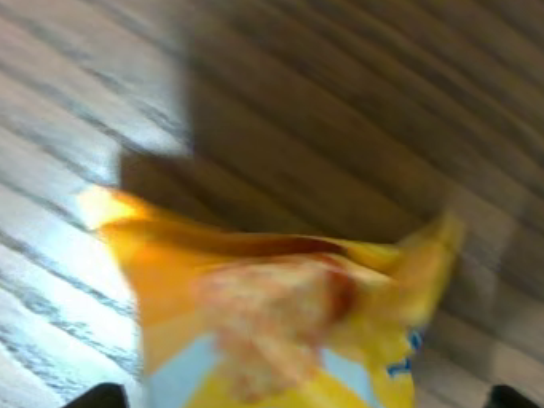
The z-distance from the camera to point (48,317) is 11.3 centimetres.
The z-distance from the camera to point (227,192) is 10.0 centimetres.
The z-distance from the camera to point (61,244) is 10.7 centimetres.
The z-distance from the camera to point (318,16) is 8.9 centimetres.
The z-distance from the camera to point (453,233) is 9.9 centimetres.
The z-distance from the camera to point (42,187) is 10.3 centimetres.
